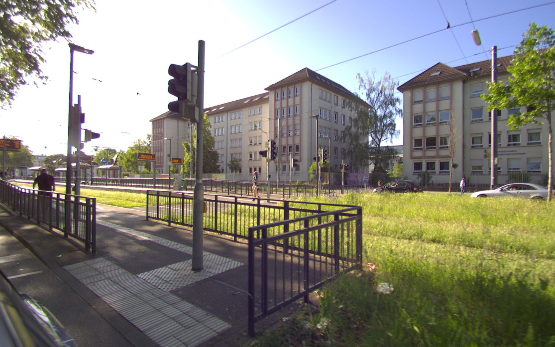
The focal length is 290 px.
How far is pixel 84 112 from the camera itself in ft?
31.4

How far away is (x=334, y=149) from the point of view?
5589cm

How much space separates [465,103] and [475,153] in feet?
21.0

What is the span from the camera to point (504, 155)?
115 ft

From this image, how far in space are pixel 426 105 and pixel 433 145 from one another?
25.4ft

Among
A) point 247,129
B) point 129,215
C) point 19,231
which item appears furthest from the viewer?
point 247,129

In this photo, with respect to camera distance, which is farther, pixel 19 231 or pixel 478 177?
pixel 478 177

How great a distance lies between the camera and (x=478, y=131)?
36661 millimetres

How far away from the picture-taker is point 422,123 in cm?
4025

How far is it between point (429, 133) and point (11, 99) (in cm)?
4583

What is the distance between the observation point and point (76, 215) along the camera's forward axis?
9.50 metres

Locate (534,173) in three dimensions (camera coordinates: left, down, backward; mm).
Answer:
(-29951, 87, -33017)

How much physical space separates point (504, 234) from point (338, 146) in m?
49.9

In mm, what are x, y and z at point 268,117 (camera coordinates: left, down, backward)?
(840, -9771, -52875)

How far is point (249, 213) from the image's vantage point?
10.4 m

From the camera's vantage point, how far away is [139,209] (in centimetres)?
1249

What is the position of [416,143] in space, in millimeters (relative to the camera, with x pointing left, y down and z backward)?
(-22364, -4430, -44883)

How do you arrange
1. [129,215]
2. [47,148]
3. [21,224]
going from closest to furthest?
[21,224], [129,215], [47,148]

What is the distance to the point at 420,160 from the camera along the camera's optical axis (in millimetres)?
40191

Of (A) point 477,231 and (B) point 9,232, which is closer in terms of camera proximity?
(A) point 477,231

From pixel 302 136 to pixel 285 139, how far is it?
11.9ft

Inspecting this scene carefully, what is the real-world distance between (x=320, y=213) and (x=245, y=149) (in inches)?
2246

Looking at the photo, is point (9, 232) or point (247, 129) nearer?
point (9, 232)
